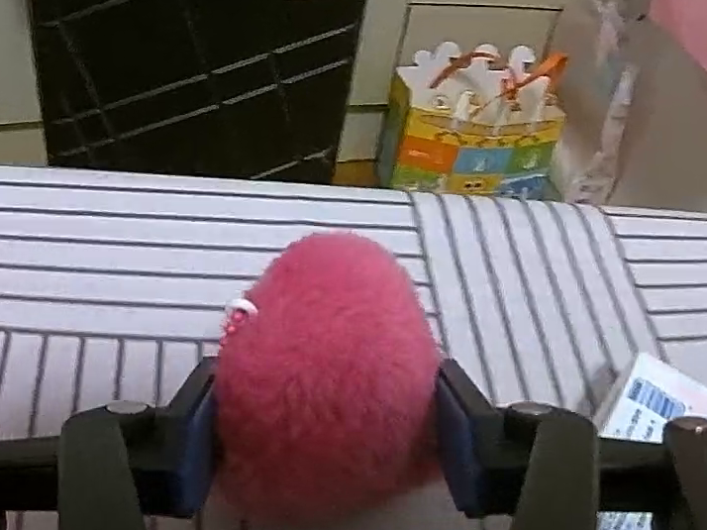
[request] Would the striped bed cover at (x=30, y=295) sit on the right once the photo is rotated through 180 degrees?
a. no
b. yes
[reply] b
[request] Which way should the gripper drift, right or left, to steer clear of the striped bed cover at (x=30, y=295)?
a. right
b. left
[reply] a
